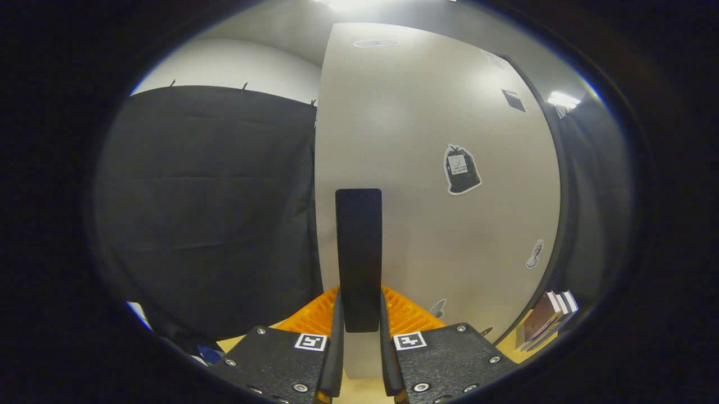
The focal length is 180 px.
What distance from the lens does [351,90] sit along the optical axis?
14.5 centimetres

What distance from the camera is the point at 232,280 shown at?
0.74m

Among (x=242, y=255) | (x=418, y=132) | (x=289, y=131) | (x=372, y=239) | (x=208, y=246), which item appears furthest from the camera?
(x=289, y=131)

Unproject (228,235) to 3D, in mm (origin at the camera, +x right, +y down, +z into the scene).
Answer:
(-709, 156, 766)

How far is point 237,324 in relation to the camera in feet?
2.20

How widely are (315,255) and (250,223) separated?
480 mm

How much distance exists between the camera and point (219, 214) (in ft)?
2.41

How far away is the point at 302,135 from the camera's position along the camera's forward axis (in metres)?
1.16

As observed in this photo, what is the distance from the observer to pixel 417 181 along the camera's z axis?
14.6cm

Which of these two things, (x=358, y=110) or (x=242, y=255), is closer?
(x=358, y=110)

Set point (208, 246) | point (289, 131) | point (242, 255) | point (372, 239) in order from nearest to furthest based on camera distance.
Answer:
1. point (372, 239)
2. point (208, 246)
3. point (242, 255)
4. point (289, 131)

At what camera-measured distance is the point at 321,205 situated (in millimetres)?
146

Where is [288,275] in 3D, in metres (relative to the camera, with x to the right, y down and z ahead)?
(-0.469, 0.466, 1.002)

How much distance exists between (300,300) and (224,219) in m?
0.75

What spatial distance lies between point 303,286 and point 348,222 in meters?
1.16

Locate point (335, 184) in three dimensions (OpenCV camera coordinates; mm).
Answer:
(-23, -23, 147)

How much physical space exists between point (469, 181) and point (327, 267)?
0.15m

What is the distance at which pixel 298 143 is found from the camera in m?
1.13

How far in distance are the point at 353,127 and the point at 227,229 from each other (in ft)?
3.14

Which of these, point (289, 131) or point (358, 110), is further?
point (289, 131)

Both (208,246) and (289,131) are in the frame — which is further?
(289,131)

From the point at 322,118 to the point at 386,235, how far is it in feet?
0.44

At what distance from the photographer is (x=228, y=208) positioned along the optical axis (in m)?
0.78
